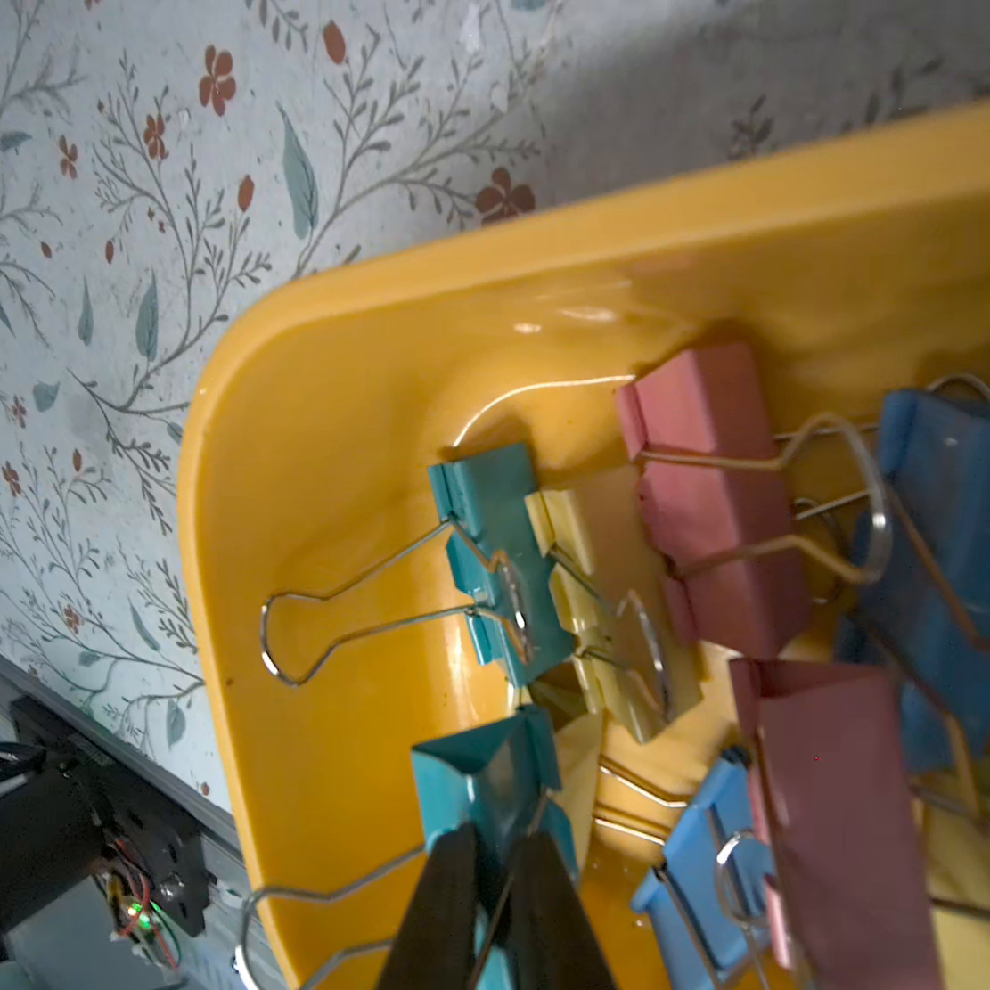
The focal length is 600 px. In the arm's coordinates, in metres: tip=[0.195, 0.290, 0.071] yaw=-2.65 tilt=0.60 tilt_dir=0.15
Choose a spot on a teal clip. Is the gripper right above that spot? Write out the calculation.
Teal clip: at (486, 766)
Going straight down, the gripper lands at: (608, 730)
Offset right in the picture ≈ -0.001 m
Offset up in the picture ≈ 0.019 m (measured parallel to the ground, though from here the point appears below the landing spot)
Picture right, in the arm's axes = (cos(yaw), sin(yaw)) = (cos(-2.65), sin(-2.65)) = (-0.882, -0.472)
Picture up, in the arm's axes = (-sin(yaw), cos(yaw)) = (0.472, -0.882)
Move = offset right × picture right + offset up × picture up = -0.001 × (-0.882, -0.472) + 0.019 × (0.472, -0.882) = (0.010, -0.016) m
New position = tip + move = (0.195, 0.290) + (0.010, -0.016) = (0.205, 0.274) m
Distance to move = √(0.010² + (-0.016)²) = 0.019 m
Lined up (within 0.02 m)? 0.019 < 0.02, so yes
